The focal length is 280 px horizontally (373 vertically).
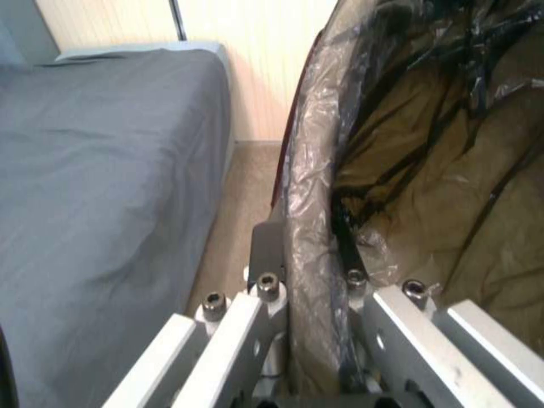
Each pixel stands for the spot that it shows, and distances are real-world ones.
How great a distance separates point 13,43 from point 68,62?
15.4cm

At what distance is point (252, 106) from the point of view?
915 mm

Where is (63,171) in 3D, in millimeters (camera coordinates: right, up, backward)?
(-351, 46, -466)

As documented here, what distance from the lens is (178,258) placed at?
0.494 metres

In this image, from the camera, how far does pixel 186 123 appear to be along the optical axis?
0.561 meters

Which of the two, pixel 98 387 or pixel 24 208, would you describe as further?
pixel 24 208

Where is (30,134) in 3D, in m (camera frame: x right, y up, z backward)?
(-0.491, 0.112, -0.562)

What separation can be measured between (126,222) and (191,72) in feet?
1.195

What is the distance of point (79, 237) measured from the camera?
0.371m

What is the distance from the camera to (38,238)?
37.7 centimetres

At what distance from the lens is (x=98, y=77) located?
0.703 metres

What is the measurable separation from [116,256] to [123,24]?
27.12 inches

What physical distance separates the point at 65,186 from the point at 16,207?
0.069 m

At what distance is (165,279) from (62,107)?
0.429 meters

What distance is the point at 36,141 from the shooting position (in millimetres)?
540

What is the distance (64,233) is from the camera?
37.8 cm

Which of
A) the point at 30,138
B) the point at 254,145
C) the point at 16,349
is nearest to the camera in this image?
the point at 16,349

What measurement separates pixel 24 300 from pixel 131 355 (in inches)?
5.22

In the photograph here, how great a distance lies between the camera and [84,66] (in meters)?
0.768

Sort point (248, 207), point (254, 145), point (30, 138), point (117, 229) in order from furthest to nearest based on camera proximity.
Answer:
point (254, 145) > point (248, 207) > point (30, 138) > point (117, 229)

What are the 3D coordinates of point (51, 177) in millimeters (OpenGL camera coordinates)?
(-368, 38, -461)

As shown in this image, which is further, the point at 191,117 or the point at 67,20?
the point at 67,20
